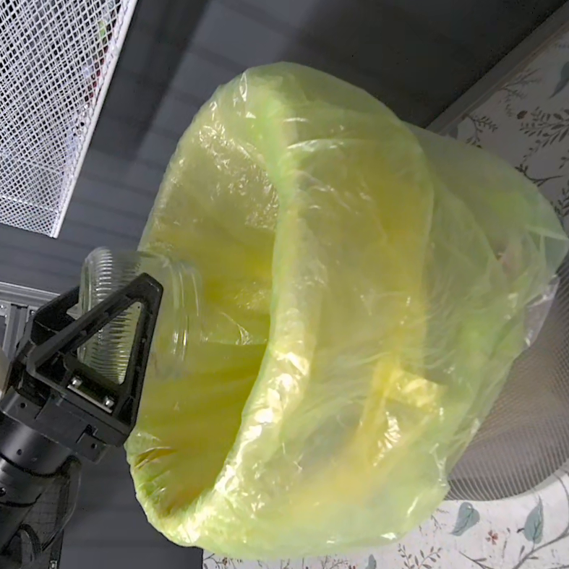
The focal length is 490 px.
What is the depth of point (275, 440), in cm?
21.1
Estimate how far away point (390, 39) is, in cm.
45.8
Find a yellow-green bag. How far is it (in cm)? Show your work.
Position in the image: (375, 250)
Edge pixels: (217, 552), (404, 124)
Size in the image = √((404 - 217)² + (552 - 124)²) = 467 px
Physical size ≈ 20.5 cm
Distance from the camera = focal length × physical size / size in the image = 490 × 20.5 / 467 = 21.5 cm
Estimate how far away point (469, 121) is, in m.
0.481
